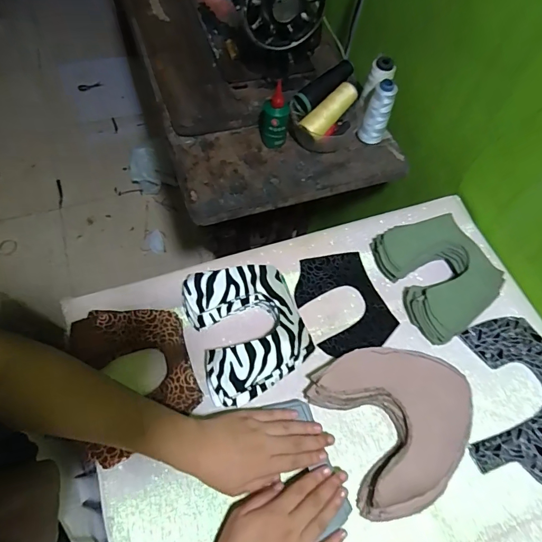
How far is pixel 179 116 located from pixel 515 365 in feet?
2.067

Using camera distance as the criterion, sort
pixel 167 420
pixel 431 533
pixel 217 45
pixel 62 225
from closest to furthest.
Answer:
pixel 167 420 → pixel 431 533 → pixel 217 45 → pixel 62 225

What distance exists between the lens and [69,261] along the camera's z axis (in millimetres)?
1351

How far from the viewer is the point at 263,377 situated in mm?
489

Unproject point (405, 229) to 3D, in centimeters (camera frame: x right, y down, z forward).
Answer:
(19.4, -6.0, 58.4)

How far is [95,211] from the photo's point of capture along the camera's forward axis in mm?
1465

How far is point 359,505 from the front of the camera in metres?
0.458

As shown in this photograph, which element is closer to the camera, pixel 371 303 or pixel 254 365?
pixel 254 365

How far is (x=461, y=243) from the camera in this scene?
58.0 centimetres

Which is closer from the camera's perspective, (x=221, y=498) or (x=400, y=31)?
(x=221, y=498)

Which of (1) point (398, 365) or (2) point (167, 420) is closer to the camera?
(2) point (167, 420)

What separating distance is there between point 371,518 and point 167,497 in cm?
22.0

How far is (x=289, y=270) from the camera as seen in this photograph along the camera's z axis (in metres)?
0.586

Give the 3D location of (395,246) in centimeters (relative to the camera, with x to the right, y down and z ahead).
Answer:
(17.8, -3.6, 57.9)

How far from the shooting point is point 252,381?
486 mm

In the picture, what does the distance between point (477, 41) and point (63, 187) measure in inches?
54.98

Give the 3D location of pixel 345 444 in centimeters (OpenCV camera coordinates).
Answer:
(8.9, 20.5, 49.4)

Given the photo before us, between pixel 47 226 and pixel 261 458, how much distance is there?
4.159 feet

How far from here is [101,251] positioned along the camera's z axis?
4.496ft

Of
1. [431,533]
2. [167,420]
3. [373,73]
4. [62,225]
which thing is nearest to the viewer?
[167,420]

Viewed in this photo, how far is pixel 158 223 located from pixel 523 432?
1280 mm

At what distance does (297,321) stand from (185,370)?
15.0 cm

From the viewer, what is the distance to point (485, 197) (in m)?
0.621
